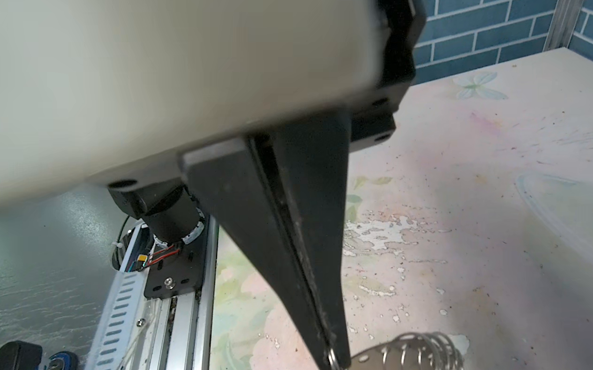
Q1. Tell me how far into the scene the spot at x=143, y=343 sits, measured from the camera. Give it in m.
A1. Approx. 0.356 m.

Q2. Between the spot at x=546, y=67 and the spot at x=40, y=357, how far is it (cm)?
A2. Approx. 86.1 cm.

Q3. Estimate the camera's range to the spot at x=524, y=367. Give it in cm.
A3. Approx. 24.3 cm.

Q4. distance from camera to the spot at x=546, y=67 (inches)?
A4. Approx. 22.9 in.

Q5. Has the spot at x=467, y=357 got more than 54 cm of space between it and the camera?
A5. Nope.

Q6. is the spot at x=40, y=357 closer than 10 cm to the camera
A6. Nope.

